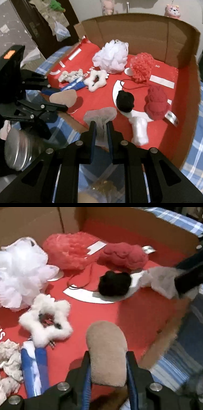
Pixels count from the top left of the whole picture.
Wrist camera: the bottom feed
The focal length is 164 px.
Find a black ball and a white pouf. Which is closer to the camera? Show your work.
Black ball: pixel (115, 283), depth: about 19.6 cm
White pouf: pixel (17, 274), depth: about 16.2 cm
Depths: 16.2 < 19.6
Answer: white pouf
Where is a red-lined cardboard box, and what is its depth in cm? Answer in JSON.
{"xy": [135, 218], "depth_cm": 24.3}
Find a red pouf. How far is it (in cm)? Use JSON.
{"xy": [68, 251], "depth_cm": 21.1}
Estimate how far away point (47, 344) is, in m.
0.168
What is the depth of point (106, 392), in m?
0.140
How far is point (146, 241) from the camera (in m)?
0.259
